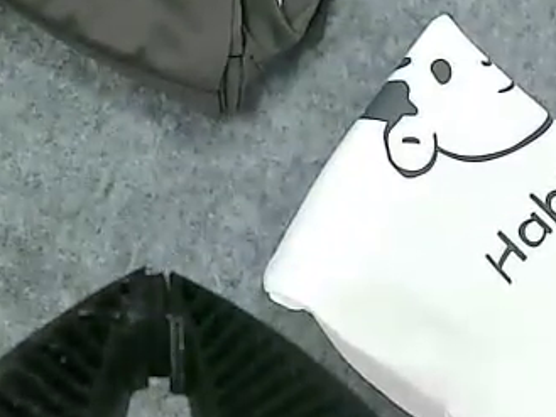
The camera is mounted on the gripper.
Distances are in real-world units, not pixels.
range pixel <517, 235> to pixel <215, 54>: 5.9 inches.
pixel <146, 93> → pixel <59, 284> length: 3.1 inches.
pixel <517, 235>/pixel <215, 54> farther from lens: Pixel <517, 235>.
